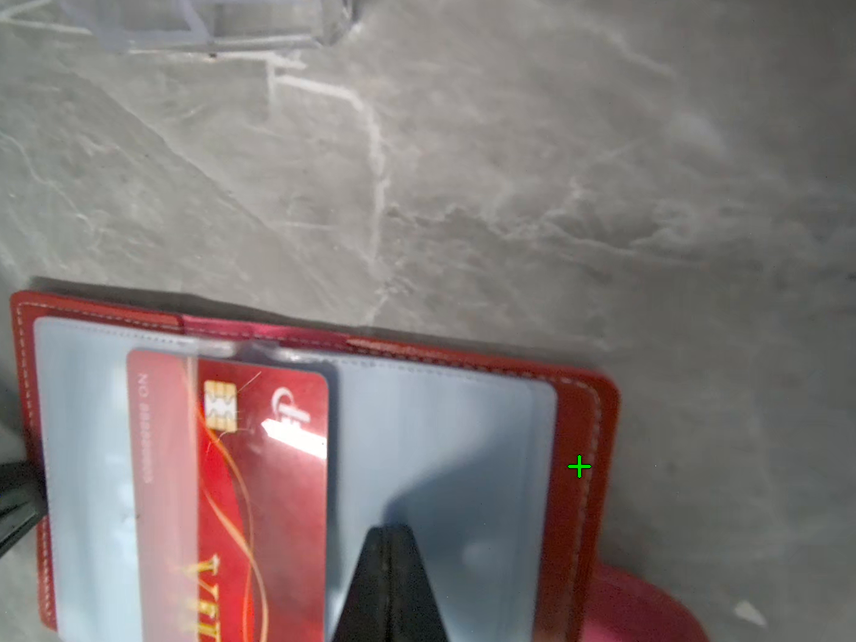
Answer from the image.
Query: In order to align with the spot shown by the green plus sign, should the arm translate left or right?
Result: right
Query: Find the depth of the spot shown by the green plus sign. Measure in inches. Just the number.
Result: 3.4
